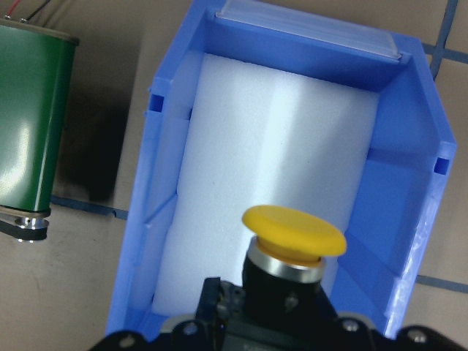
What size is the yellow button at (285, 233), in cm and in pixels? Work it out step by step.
Physical size ≈ 4.4 cm
Opposite edges: (242, 221), (344, 251)
Size in the image = √((344 − 242)² + (251 − 221)²) = 106 px
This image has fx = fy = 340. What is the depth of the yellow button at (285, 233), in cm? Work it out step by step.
Distance from the camera = focal length × physical size / size in the image = 340 × 4.4 / 106 = 14.1 cm
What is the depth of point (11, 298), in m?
0.38
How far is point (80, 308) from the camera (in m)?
0.38
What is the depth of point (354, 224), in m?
0.32
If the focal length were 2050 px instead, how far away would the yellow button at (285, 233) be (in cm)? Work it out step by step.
Distance from the camera = focal length × physical size / size in the image = 2050 × 4.4 / 106 = 85.1 cm
